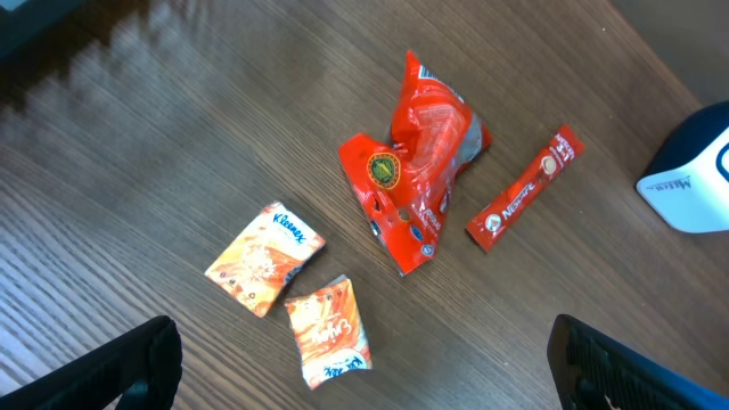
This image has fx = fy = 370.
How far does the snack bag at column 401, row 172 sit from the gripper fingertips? 0.180 m.
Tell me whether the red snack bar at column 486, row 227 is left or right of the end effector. Right.
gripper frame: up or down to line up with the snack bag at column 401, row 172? Down.
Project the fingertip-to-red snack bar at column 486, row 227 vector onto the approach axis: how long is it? 0.219 m.
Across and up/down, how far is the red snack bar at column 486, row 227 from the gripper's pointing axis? Right by 0.110 m, then down by 0.091 m.
